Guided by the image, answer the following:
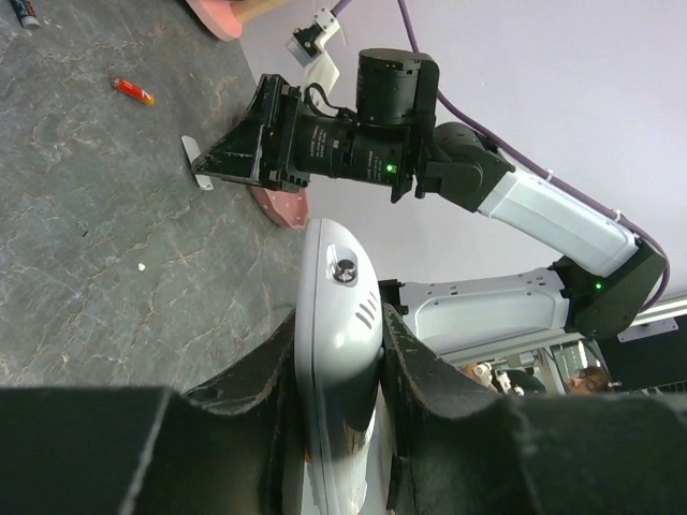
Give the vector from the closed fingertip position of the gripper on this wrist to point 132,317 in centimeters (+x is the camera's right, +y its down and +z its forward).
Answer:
(-15.8, 2.4, 15.8)

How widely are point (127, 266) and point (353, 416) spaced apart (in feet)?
0.924

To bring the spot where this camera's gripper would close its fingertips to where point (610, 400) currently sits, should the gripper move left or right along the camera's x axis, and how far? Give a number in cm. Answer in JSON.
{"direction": "right", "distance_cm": 2.3}

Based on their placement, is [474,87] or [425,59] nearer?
[425,59]

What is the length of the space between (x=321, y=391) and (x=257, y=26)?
2.540 ft

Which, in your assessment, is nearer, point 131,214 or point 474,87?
point 131,214

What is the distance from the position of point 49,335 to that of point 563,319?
49.3 centimetres

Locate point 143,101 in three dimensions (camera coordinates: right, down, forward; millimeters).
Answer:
(-193, -146, 388)

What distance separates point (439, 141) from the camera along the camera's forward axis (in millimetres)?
389

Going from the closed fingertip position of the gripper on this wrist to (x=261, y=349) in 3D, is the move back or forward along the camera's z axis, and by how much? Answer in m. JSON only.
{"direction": "back", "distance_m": 0.048}

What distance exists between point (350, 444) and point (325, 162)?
0.335 m

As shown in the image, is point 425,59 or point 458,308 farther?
point 458,308

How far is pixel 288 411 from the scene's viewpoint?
0.087 metres

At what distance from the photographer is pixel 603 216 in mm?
434

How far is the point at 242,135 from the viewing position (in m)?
0.405

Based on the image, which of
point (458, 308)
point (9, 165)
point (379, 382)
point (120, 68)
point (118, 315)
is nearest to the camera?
point (379, 382)

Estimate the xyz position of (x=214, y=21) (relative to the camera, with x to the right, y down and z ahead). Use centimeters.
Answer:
(-18.1, -31.4, 55.3)

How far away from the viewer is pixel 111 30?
0.380 m

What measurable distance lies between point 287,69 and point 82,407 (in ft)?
2.577

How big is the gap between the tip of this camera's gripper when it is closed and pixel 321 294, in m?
0.061

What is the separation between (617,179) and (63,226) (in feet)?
2.703

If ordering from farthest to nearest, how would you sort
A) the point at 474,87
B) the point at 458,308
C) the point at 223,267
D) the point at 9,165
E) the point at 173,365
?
the point at 474,87, the point at 458,308, the point at 223,267, the point at 173,365, the point at 9,165

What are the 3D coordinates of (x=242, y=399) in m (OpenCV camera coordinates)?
(-0.018, 0.023, 0.069)

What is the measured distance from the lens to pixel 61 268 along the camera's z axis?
0.864 feet

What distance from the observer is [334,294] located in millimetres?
90

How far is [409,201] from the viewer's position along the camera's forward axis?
0.803m

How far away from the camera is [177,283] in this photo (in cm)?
36.7
